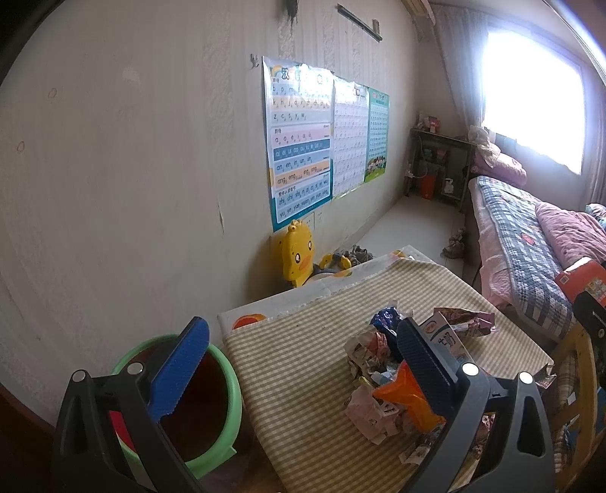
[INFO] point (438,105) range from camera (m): 1.794
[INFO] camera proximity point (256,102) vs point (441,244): point (256,102)
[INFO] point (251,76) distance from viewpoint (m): 0.481
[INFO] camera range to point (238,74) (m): 0.449
